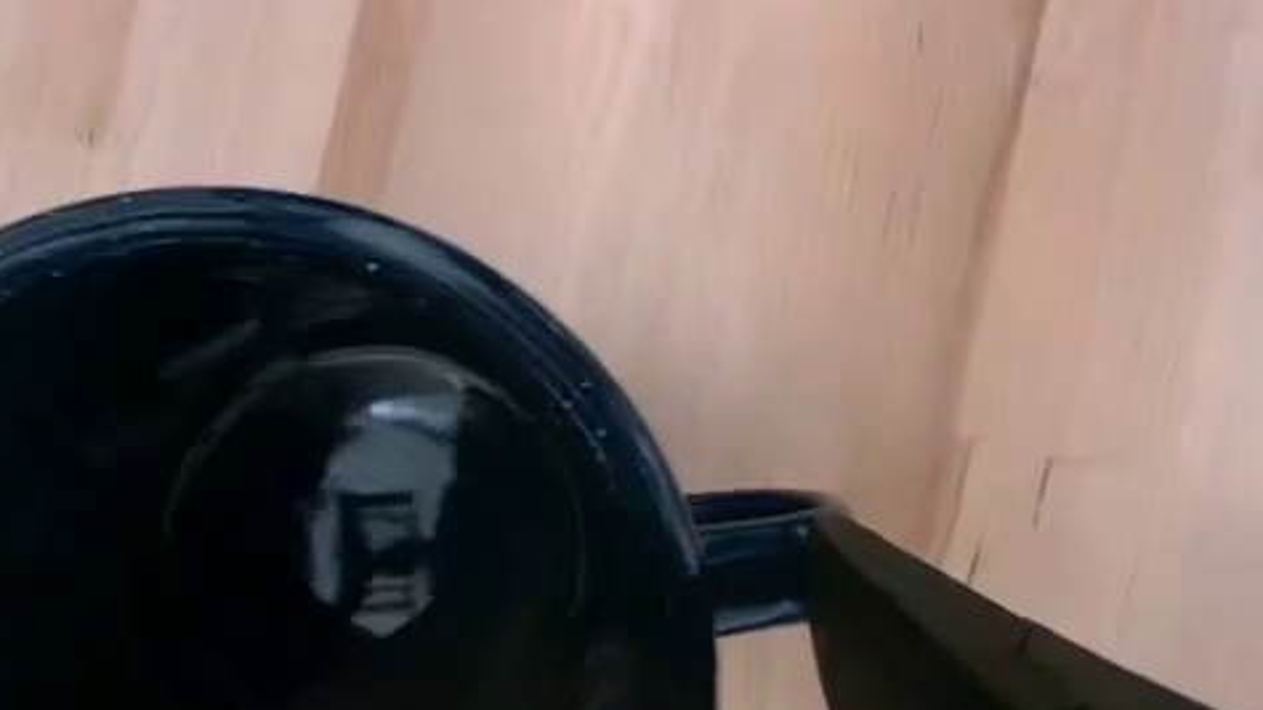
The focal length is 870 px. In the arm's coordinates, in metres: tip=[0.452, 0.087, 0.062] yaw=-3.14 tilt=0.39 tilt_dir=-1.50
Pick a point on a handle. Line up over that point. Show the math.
Handle: pixel (748, 543)
Where the gripper would land: (708, 547)
Error right in the picture ~ 0.005 m
Error up in the picture ~ 0.001 m
Picture right, in the arm's axes = (cos(yaw), sin(yaw)) = (cos(-3.14), sin(-3.14)) = (-1.000, -0.002)
Picture up, in the arm's axes = (-sin(yaw), cos(yaw)) = (0.002, -1.000)
Move = error right * picture right + error up * picture up = 0.005 * (-1.000, -0.002) + 0.001 * (0.002, -1.000) = (-0.005, -0.001) m
Goal = tip + move = (0.452, 0.087) + (-0.005, -0.001) = (0.447, 0.086) m
Distance to move = sqrt((-0.005)**2 + (-0.001)**2) = 0.005 m
Lined up before moving (within 0.02 m)? 0.005 < 0.02, so yes
